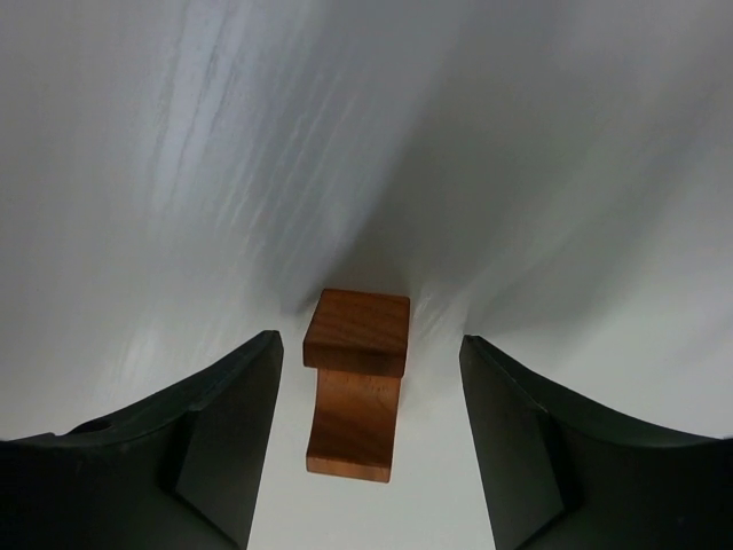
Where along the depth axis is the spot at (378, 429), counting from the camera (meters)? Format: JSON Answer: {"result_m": 0.160}
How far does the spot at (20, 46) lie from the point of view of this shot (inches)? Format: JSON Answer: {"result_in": 4.7}
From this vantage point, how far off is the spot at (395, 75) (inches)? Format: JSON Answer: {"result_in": 4.5}
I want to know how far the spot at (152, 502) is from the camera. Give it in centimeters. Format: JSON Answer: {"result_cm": 6.6}
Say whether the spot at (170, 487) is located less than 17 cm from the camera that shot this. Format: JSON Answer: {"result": true}
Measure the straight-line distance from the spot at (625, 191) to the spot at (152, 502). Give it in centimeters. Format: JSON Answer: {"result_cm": 13.0}
